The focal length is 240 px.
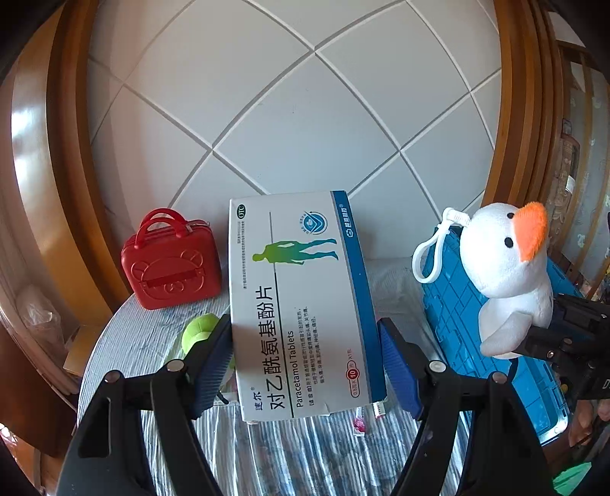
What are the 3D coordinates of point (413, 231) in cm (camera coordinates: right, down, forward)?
(44.1, -11.0, 87.4)

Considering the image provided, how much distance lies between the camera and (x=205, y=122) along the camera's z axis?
554 millimetres

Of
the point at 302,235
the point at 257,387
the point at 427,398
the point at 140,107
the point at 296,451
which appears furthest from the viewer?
the point at 140,107

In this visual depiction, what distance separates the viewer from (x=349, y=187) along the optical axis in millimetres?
739

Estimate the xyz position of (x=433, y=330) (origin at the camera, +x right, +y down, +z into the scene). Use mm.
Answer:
(381, 212, 596)

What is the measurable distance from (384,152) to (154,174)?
747 millimetres

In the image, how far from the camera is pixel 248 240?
131 mm

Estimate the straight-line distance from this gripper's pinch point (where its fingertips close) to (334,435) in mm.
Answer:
434

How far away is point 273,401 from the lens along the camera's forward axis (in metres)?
0.098

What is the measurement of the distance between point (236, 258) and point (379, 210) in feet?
2.503

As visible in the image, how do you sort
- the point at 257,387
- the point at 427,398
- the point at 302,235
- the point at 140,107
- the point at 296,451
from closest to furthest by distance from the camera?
the point at 427,398, the point at 257,387, the point at 302,235, the point at 296,451, the point at 140,107

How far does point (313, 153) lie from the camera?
0.661m

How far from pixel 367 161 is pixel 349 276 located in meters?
0.677

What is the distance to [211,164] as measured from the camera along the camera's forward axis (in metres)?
0.632

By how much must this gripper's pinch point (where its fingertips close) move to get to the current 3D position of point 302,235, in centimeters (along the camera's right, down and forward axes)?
(-0.1, -4.8, 0.3)

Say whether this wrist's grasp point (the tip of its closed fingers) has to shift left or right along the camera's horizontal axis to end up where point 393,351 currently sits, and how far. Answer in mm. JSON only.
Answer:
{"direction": "right", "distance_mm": 39}

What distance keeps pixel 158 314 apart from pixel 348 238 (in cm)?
74.0

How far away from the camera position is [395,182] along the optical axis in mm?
747

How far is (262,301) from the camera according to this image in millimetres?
117

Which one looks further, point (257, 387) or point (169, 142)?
point (169, 142)

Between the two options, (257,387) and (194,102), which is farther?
(194,102)

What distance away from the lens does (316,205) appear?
0.142 meters

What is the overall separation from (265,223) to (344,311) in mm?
67

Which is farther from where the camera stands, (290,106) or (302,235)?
(290,106)

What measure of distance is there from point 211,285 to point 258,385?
2.085 ft

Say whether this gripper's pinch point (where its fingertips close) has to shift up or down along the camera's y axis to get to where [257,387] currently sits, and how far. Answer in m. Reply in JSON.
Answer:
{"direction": "down", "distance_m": 0.027}

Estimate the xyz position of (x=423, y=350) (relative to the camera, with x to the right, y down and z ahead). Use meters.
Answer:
(0.333, 0.255, 0.559)
